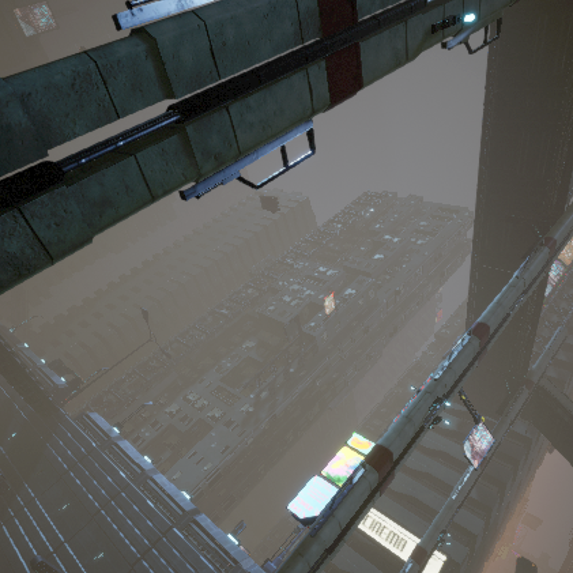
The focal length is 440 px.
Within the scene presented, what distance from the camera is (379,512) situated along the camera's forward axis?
38.3 m

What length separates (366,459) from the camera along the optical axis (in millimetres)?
17108

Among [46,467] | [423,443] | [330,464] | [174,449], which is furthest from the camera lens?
[174,449]

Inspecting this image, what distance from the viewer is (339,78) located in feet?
30.3

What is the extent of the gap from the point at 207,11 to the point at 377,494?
17.3m

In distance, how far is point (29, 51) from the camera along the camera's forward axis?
282 feet

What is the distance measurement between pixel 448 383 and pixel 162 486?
2474 centimetres

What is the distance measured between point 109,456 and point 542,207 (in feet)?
131

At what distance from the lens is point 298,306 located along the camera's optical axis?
67.2 metres

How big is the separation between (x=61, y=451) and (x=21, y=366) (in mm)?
8489

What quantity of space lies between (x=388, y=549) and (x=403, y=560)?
148 cm

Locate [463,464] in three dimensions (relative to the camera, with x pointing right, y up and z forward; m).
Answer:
(17.59, -17.88, 41.46)

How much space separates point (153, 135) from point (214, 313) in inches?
2600

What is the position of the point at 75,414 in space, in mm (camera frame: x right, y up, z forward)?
(-29152, -17885, 57997)

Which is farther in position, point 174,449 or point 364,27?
point 174,449

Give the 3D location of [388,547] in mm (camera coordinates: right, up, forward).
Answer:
(8974, -23057, 35631)

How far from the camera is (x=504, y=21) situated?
27.1m

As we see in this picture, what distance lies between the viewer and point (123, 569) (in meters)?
27.8

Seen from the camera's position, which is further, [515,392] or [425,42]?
[515,392]

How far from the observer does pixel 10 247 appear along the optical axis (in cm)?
557

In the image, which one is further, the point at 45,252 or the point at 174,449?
the point at 174,449

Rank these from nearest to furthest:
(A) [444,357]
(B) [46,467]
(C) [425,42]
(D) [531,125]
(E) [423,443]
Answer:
(C) [425,42]
(D) [531,125]
(B) [46,467]
(E) [423,443]
(A) [444,357]

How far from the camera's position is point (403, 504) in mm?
40109
